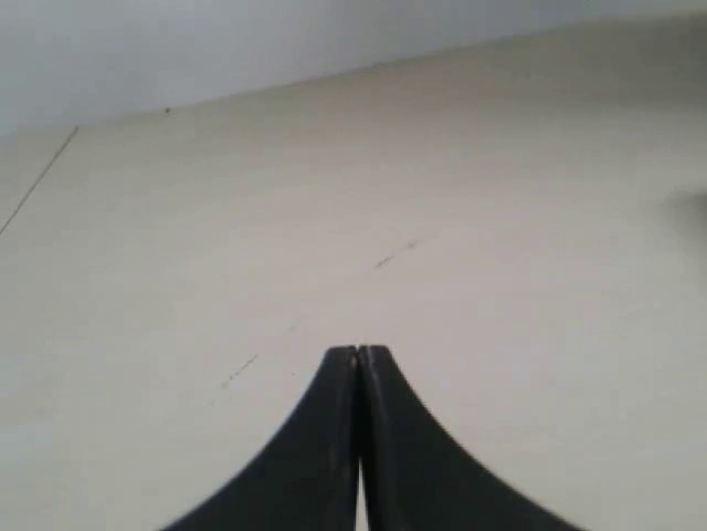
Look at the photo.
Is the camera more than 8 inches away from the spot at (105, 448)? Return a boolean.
true
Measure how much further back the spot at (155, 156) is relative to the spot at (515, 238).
7.9 inches
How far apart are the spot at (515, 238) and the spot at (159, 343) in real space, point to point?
9.8 inches
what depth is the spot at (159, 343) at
14.3 inches
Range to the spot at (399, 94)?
22.6 inches
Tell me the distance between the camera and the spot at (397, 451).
3.0 inches
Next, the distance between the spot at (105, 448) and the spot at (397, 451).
11.4 inches
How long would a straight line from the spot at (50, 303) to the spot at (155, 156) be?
8.1 inches
